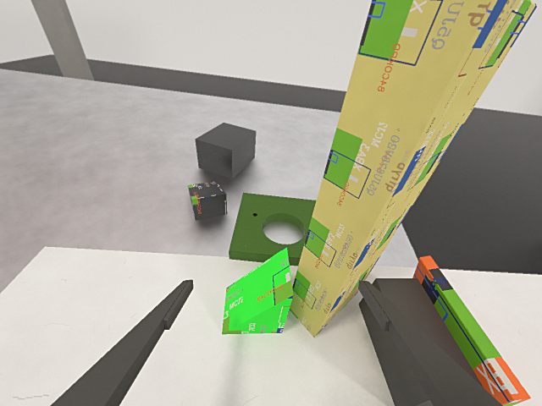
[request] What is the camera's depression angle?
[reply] 40 degrees
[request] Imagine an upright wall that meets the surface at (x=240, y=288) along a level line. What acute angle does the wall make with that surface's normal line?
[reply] 51 degrees
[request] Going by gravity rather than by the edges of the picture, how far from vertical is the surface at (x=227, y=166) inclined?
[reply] 0 degrees
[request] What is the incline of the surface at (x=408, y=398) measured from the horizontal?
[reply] 90 degrees
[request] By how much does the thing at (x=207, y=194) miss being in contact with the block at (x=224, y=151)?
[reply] 1.9 centimeters
